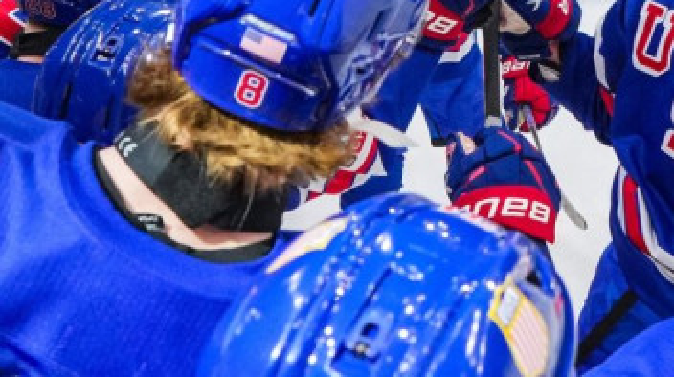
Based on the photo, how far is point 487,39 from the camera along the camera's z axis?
3.38 metres

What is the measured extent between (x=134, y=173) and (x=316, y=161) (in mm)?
166

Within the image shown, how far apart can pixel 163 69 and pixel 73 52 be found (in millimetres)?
584

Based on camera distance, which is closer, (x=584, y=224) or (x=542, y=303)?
(x=542, y=303)

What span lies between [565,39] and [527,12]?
127 mm

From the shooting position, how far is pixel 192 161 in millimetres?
1010

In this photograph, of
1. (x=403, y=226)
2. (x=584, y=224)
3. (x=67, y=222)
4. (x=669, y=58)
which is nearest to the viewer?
(x=403, y=226)

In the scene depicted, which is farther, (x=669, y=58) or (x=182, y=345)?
(x=669, y=58)

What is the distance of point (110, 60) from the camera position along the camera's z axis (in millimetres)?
1676

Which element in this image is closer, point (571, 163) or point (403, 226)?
point (403, 226)

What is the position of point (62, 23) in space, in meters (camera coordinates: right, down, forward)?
(-0.45, -0.27, 2.11)

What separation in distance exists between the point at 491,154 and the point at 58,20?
84 cm

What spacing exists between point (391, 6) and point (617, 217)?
1.54 meters

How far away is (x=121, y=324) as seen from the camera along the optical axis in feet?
3.08

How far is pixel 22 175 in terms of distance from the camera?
99 cm

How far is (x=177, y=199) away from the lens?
99 cm

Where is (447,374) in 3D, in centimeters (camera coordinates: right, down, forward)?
(6, 11, 74)

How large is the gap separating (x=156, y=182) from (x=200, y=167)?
36mm

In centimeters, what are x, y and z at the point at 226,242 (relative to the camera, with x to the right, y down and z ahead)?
(-9, 4, 100)

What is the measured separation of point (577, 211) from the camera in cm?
372

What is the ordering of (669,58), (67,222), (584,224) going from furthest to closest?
1. (584,224)
2. (669,58)
3. (67,222)

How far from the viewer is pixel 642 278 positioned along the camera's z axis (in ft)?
8.06

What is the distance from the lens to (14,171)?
0.99 meters
